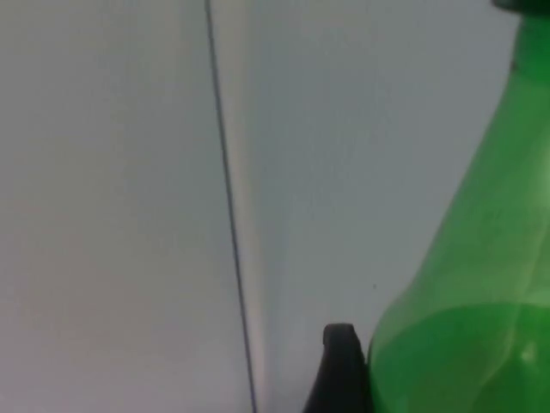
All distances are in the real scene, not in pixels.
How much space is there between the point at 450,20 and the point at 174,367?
0.942ft

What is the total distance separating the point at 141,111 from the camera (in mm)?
275

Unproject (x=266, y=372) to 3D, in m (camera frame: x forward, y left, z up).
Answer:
(0.390, 0.008, -0.116)

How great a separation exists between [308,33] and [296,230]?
12.5cm

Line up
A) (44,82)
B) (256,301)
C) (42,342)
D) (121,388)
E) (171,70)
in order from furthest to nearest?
(256,301) > (121,388) > (42,342) > (171,70) > (44,82)

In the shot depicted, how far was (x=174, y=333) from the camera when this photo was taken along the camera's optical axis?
13.28 inches

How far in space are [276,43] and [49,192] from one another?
0.474 feet

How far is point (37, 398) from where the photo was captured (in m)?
0.306

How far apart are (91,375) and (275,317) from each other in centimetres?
12.5

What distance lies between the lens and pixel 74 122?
0.261 m

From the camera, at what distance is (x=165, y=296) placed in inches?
12.75

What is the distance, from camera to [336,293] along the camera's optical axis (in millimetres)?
396

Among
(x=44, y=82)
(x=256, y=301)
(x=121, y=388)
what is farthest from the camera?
(x=256, y=301)

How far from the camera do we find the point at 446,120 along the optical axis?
374 millimetres

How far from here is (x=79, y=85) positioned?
0.256m

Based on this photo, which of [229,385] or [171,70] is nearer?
[171,70]

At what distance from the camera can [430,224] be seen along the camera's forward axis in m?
0.412

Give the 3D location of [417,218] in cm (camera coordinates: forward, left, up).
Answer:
(40.4, -10.6, -0.2)

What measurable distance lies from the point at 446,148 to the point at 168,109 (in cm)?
20.9

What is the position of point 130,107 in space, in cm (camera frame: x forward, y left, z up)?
(27.1, 7.6, 5.6)

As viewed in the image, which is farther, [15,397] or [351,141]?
[351,141]

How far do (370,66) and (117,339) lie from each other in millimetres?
227

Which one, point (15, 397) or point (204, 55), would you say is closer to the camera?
point (204, 55)
